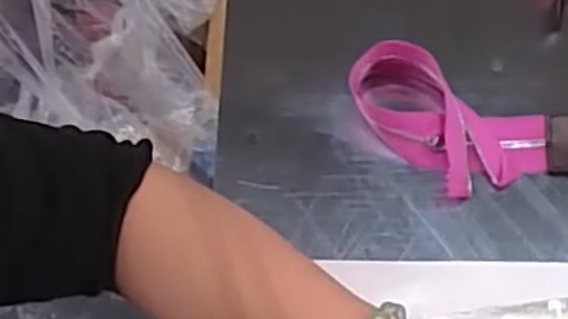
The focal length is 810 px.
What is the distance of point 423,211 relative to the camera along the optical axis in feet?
1.53

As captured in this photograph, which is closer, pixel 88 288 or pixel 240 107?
pixel 88 288

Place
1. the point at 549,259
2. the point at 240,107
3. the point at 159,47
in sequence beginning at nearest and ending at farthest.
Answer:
1. the point at 549,259
2. the point at 240,107
3. the point at 159,47

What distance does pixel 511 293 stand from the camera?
1.432 feet

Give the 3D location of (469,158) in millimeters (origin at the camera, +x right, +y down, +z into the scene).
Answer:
(109, 0, 469)

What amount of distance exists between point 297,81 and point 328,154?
0.06 meters

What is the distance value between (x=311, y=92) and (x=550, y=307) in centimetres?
19.3

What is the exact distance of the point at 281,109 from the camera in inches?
19.86

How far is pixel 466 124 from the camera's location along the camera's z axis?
1.553 ft

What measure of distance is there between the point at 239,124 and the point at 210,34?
269mm

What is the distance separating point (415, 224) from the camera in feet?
1.52

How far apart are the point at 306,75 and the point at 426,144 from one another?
0.309 feet

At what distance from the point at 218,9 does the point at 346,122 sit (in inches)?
11.17

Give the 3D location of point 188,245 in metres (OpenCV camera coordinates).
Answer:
(-0.049, 0.044, 0.415)

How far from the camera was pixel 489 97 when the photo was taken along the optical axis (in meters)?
0.49

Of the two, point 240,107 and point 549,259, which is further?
point 240,107

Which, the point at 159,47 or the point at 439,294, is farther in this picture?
the point at 159,47

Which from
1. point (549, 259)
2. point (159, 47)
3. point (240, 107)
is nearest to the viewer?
point (549, 259)

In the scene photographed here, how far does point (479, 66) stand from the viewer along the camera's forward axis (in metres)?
0.50

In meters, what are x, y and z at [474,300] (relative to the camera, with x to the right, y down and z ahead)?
(0.105, 0.078, 0.440)

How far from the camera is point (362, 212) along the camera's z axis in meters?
0.47

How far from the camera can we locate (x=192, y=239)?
16.39 inches

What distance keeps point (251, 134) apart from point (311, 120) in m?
0.04
